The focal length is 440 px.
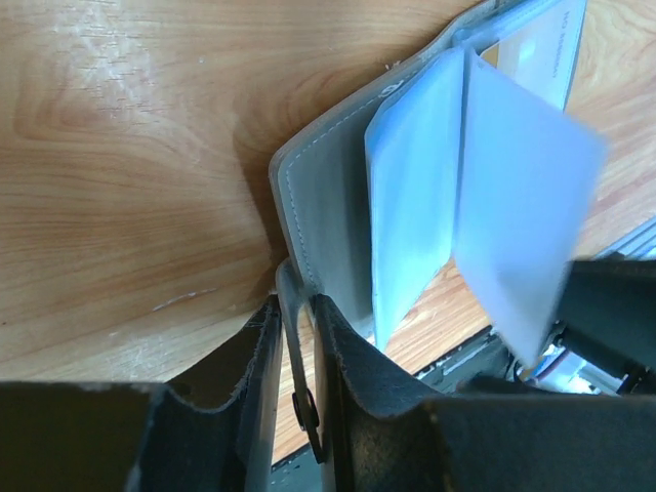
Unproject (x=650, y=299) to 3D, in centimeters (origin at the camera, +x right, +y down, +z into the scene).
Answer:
(9.3, 1.6, 13.3)

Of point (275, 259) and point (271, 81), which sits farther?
point (275, 259)

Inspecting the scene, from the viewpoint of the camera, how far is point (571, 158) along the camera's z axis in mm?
116

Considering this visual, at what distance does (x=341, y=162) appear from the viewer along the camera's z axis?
12.9cm

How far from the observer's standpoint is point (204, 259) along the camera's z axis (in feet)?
0.397

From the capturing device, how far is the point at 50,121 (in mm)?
80

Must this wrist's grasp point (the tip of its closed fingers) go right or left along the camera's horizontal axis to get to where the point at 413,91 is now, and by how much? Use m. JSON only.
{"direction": "right", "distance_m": 0.035}

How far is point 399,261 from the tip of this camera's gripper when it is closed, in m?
0.038

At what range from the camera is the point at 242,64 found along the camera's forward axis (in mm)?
101

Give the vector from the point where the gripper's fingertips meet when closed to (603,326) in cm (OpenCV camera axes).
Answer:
(10.2, 0.8, 0.3)

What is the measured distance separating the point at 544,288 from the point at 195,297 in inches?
4.20

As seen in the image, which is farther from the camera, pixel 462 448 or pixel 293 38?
pixel 293 38

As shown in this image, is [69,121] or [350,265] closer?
[69,121]

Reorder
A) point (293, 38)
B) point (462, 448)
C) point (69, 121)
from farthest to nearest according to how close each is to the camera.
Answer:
1. point (293, 38)
2. point (69, 121)
3. point (462, 448)

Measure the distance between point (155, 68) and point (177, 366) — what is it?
87 mm

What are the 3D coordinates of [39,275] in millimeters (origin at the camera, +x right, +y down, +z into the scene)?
(-63, 6, 92)

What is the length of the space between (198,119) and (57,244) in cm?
4.1

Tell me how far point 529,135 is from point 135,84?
101 mm

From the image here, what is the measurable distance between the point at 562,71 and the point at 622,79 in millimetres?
116

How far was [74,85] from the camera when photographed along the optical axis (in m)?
0.080

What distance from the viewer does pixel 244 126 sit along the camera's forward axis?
0.110m

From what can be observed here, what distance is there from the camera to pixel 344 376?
0.081 metres

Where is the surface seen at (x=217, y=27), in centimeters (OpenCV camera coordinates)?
(-2.4, -4.7, 9.4)

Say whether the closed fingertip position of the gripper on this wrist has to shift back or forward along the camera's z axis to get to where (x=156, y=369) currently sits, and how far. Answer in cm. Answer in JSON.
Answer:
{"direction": "back", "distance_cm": 2.1}

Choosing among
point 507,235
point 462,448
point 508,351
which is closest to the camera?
point 462,448

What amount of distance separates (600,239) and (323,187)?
0.373 meters

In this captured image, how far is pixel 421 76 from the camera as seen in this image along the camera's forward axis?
0.431 feet
